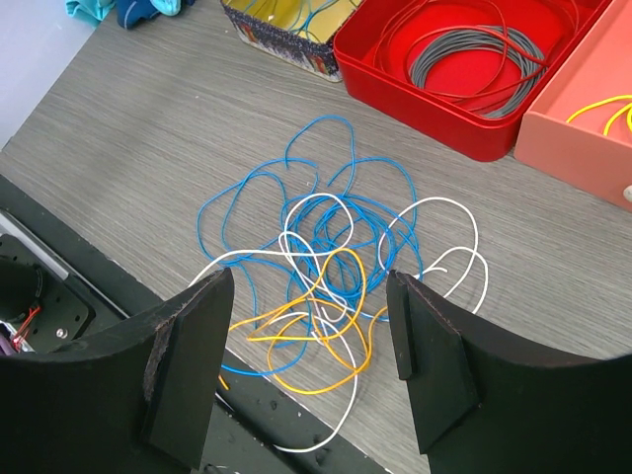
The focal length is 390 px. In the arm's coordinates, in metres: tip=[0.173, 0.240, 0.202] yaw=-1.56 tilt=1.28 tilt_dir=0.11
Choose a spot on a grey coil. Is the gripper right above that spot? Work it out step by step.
Grey coil: pixel (459, 39)
Spot straight below the gripper: (387, 342)
Offset right in the picture: about 0.093 m
Offset up in the picture: about 0.282 m
Picture right, in the arm's axes = (cos(yaw), sin(yaw)) = (cos(-1.56), sin(-1.56)) = (0.011, -1.000)
Picture up, in the arm's axes = (-sin(yaw), cos(yaw)) = (1.000, 0.011)
Move = offset right * picture right + offset up * picture up = 0.093 * (0.011, -1.000) + 0.282 * (1.000, 0.011) = (0.283, -0.090) m
Goal = tip + move = (0.173, 0.240) + (0.283, -0.090) = (0.456, 0.150) m
Length of the move = sqrt(0.283^2 + (-0.090)^2) = 0.297 m
Lined up (within 0.02 m)? 0.297 >= 0.02, so no
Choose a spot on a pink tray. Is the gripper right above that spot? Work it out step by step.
Pink tray: pixel (571, 152)
Spot straight below the gripper: (387, 342)
Offset right in the picture: about 0.150 m
Offset up in the picture: about 0.124 m
Picture right, in the arm's axes = (cos(yaw), sin(yaw)) = (cos(-1.56), sin(-1.56)) = (0.011, -1.000)
Picture up, in the arm's axes = (-sin(yaw), cos(yaw)) = (1.000, 0.011)
Move = offset right * picture right + offset up * picture up = 0.150 * (0.011, -1.000) + 0.124 * (1.000, 0.011) = (0.126, -0.149) m
Goal = tip + move = (0.173, 0.240) + (0.126, -0.149) = (0.299, 0.091) m
Length of the move = sqrt(0.126^2 + (-0.149)^2) = 0.195 m
Lined up (within 0.02 m)? 0.195 >= 0.02, so no
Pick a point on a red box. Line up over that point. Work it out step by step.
Red box: pixel (484, 138)
Spot straight below the gripper: (387, 342)
Offset right in the picture: about 0.095 m
Offset up in the picture: about 0.150 m
Picture right, in the arm's axes = (cos(yaw), sin(yaw)) = (cos(-1.56), sin(-1.56)) = (0.011, -1.000)
Picture up, in the arm's axes = (-sin(yaw), cos(yaw)) = (1.000, 0.011)
Move = offset right * picture right + offset up * picture up = 0.095 * (0.011, -1.000) + 0.150 * (1.000, 0.011) = (0.151, -0.093) m
Goal = tip + move = (0.173, 0.240) + (0.151, -0.093) = (0.324, 0.147) m
Length of the move = sqrt(0.151^2 + (-0.093)^2) = 0.177 m
Already lined up (within 0.02 m)? 0.177 >= 0.02, so no
